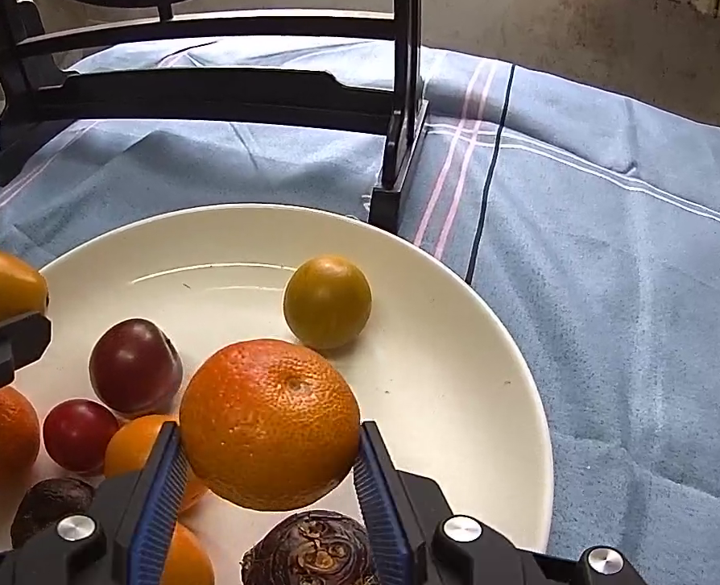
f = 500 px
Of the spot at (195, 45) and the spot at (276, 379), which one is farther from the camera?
The spot at (195, 45)
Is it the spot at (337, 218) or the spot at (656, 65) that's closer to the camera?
The spot at (337, 218)
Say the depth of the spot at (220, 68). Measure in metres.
0.319 metres
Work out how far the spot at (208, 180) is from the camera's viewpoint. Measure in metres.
0.330 metres
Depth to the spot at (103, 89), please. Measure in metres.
0.343 metres
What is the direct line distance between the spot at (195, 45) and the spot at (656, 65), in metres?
0.825 metres
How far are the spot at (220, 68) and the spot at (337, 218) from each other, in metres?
0.171 metres
